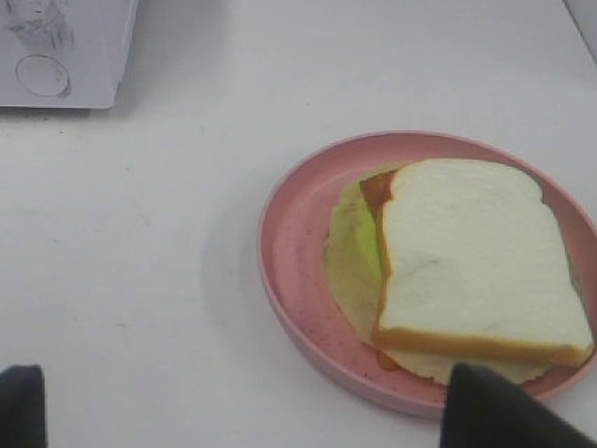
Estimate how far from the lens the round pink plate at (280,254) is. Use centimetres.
44.3 cm
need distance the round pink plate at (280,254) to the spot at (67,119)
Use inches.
8.3 in
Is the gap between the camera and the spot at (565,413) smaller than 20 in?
yes
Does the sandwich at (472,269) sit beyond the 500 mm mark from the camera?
no
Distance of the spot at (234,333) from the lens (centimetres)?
41.4 cm
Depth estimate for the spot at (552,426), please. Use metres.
0.098 m
